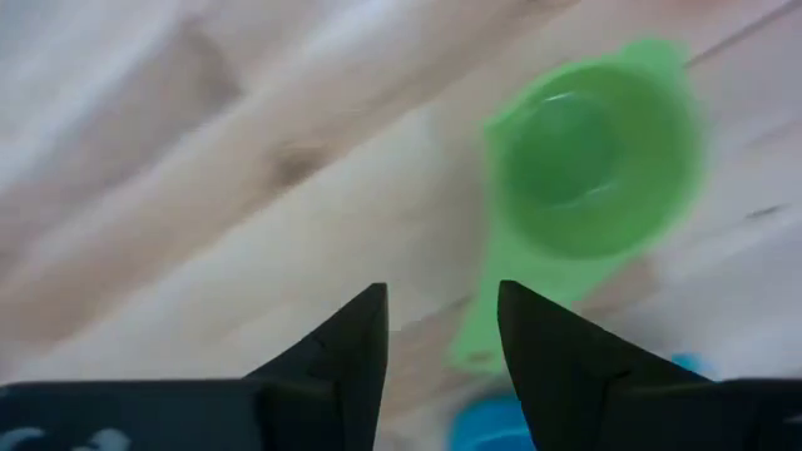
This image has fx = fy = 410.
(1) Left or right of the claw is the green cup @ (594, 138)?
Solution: right
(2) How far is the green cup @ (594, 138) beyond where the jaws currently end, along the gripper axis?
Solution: 0.078 m
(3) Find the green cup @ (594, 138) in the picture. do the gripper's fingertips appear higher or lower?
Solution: lower
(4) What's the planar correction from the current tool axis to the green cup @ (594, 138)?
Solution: right 0.070 m and up 0.033 m
